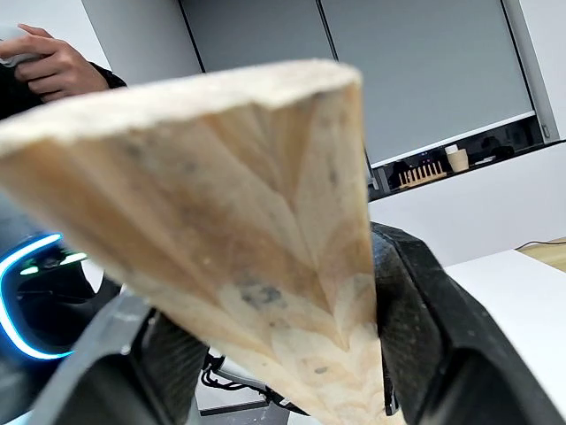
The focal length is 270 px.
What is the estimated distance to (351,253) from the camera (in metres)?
0.06

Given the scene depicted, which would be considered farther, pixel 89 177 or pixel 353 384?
pixel 353 384

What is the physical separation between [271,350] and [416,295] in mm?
38

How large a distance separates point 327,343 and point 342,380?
2.3 cm

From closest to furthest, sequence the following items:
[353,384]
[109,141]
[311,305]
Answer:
[109,141], [311,305], [353,384]

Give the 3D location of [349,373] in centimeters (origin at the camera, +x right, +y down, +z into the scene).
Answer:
(1.9, 4.7, 8.3)

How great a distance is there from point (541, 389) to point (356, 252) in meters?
0.04

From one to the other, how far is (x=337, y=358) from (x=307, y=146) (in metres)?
0.06

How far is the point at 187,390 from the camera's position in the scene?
2.59 inches

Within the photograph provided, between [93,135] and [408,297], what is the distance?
6.5 cm

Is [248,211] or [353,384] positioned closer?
[248,211]

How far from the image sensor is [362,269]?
6.2cm

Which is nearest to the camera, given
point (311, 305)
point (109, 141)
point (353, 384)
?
point (109, 141)

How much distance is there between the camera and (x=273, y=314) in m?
0.06

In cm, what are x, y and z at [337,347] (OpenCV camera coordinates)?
(1.3, 3.4, 7.2)

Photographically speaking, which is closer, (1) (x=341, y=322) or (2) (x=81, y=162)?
(2) (x=81, y=162)

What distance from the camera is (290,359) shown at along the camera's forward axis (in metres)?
0.07

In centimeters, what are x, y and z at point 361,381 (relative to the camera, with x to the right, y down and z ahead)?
(2.4, 5.3, 8.9)

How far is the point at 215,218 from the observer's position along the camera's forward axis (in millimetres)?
50

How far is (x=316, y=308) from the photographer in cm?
6.4

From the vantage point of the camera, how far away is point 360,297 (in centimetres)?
6.4

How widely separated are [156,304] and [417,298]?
0.06m

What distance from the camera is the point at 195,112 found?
4.0 centimetres
